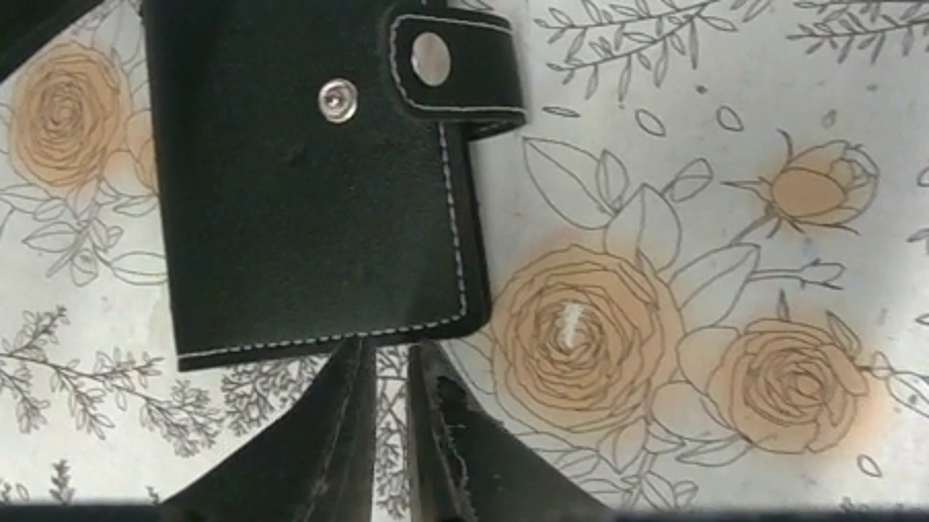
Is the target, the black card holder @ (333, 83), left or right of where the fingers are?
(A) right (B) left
B
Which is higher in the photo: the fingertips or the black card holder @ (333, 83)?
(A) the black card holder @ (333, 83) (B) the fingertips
A
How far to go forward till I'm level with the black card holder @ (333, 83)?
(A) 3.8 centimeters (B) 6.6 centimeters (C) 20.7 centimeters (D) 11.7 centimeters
B
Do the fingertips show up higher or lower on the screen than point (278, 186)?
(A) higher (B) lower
B
